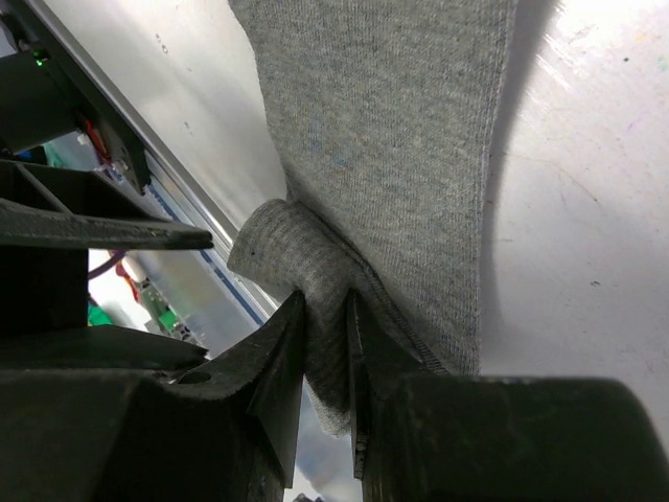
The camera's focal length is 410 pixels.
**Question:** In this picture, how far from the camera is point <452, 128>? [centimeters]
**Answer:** 8.5 cm

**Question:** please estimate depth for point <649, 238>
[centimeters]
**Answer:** 7.3 cm

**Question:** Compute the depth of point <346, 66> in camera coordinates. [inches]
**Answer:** 3.7 in

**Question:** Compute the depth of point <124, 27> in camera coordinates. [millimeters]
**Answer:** 195 mm

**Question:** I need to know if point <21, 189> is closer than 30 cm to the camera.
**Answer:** yes

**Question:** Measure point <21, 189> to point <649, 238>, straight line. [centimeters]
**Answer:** 16.7 cm

